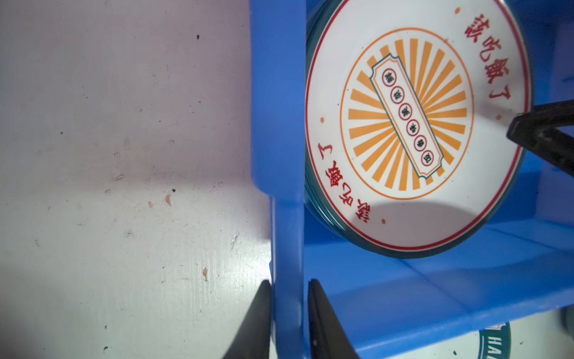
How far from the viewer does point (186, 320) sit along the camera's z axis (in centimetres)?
17.2

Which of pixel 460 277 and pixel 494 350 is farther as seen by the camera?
pixel 494 350

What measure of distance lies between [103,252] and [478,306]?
247 millimetres

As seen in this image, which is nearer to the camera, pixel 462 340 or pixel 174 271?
pixel 174 271

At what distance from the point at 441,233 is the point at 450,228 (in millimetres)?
11

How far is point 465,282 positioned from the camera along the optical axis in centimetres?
13.6

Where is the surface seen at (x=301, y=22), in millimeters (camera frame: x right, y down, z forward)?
(5, -53, 73)

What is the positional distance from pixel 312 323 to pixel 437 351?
26.9 cm

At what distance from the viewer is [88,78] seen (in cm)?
13.8

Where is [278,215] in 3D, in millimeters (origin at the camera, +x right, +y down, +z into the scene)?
(-3, 13, 80)

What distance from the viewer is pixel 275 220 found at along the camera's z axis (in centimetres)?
8.1

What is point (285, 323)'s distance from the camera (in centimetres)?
8.5

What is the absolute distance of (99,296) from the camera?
155 millimetres

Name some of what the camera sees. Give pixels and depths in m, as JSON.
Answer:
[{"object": "bright blue rectangular plastic bin", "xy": [278, 90], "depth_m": 0.074}]

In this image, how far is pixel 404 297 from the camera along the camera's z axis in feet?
0.41

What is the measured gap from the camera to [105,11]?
136 millimetres

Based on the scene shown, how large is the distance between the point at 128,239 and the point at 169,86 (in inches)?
4.28

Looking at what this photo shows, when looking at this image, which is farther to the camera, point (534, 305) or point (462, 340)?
point (462, 340)
